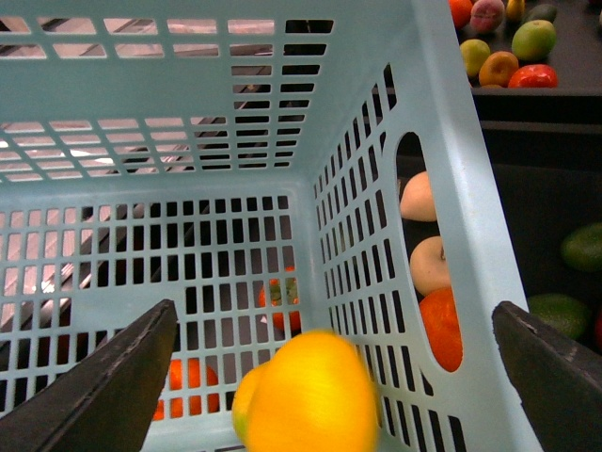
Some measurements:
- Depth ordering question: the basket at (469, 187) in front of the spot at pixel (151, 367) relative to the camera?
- No.
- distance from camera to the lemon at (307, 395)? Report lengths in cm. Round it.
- 19 cm.
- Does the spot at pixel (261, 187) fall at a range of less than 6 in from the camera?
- No.
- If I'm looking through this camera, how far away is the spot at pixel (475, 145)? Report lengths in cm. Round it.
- 15 cm.
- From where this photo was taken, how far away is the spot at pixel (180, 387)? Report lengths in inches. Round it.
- 13 in.
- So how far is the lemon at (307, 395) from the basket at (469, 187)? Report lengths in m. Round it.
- 0.13 m.
